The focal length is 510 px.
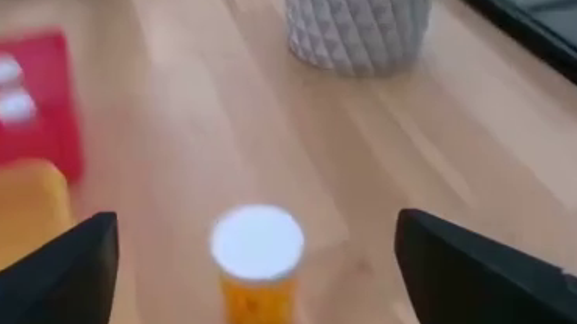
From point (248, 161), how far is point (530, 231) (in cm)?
19.1

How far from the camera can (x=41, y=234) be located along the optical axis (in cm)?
30.0

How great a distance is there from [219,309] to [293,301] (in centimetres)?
4.6

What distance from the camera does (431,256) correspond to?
0.10 meters

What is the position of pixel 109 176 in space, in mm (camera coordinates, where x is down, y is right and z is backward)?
(11, -134, -362)

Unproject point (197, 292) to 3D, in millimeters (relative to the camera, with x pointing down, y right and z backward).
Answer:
(77, -55, -296)

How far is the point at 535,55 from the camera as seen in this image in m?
0.50

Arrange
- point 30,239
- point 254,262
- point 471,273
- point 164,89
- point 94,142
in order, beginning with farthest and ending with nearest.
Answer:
point 164,89, point 94,142, point 30,239, point 254,262, point 471,273

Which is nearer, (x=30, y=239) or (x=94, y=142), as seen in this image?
(x=30, y=239)

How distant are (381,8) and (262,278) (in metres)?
0.28

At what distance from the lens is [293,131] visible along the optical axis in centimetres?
40.7

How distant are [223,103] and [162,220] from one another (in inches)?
5.35

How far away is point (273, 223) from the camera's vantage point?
0.25m

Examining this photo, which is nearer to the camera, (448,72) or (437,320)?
(437,320)

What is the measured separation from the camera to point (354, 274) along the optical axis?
1.023 ft

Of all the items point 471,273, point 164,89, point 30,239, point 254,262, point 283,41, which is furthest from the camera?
point 283,41

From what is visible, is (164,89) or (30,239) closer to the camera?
(30,239)

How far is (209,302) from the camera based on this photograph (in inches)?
11.45

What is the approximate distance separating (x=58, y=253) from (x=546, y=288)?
0.240 feet

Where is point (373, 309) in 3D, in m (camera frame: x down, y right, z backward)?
(0.083, 0.047, -0.296)

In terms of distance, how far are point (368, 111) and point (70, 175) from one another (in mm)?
243

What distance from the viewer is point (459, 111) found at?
43.3 cm

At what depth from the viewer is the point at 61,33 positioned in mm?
383
